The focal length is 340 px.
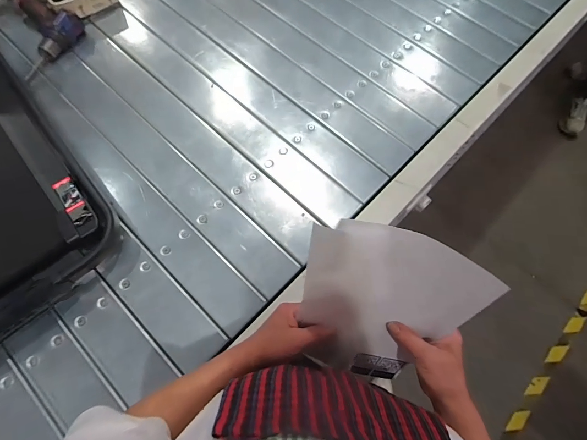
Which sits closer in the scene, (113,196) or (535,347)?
(113,196)

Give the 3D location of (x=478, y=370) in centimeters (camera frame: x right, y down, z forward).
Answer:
(88.6, 72.4, 160.7)

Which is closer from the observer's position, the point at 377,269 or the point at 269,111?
the point at 377,269

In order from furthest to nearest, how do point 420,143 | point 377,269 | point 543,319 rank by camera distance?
point 543,319 > point 420,143 > point 377,269

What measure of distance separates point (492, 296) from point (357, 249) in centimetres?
13.7

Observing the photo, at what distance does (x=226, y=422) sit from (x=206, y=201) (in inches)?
22.03

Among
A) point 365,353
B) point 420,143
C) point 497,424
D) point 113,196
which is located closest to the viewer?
point 365,353

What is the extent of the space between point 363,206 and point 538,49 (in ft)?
2.479

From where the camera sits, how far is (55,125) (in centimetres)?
83.2

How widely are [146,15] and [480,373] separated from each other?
2.001 m

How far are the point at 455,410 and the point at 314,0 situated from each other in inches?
47.03

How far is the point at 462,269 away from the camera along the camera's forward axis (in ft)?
1.088

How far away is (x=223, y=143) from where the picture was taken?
83.3 cm

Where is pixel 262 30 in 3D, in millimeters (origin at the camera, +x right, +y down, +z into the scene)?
(-93, -574, 1015)

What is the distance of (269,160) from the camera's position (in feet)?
2.654

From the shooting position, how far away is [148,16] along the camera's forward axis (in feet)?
3.413

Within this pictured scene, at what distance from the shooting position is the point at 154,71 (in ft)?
3.126

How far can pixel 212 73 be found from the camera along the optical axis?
3.118 feet

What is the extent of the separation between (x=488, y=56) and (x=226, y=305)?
1.068m

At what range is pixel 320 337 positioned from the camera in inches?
16.83

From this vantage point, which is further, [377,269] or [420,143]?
[420,143]

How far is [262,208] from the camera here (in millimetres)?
755

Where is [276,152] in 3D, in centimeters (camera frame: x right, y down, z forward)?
(-4.0, -16.5, 82.1)
